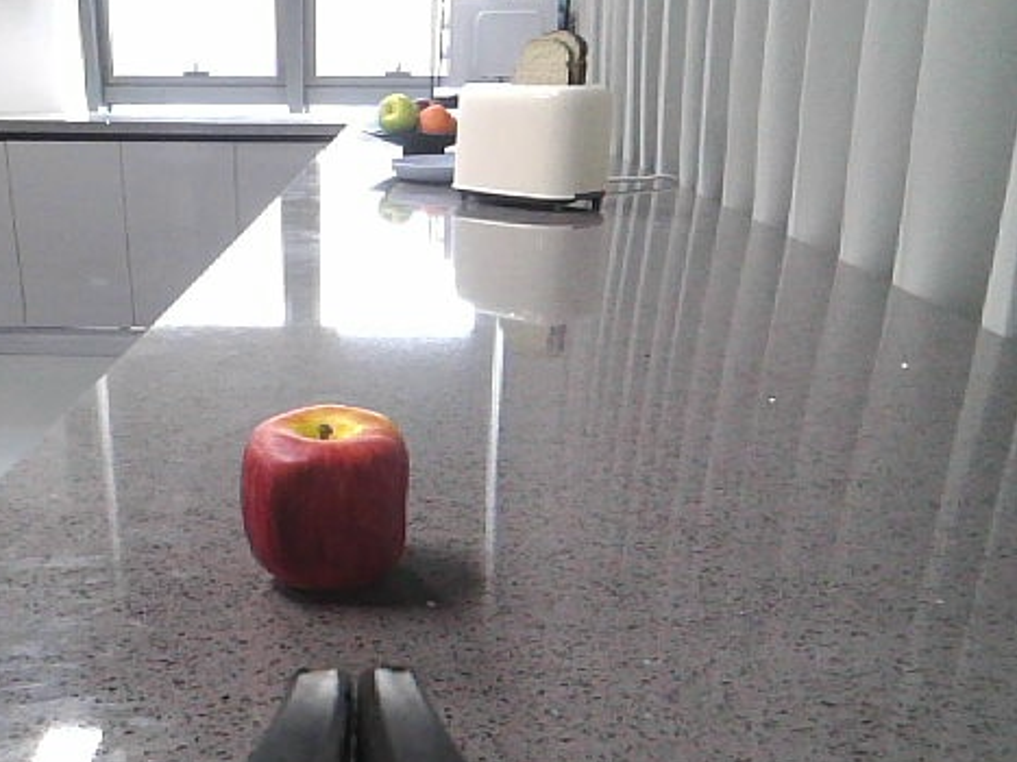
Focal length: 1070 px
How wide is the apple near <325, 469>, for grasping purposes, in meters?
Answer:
Maybe 0.063 meters.
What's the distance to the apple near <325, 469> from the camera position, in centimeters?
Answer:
Looks like 39.9 centimeters.
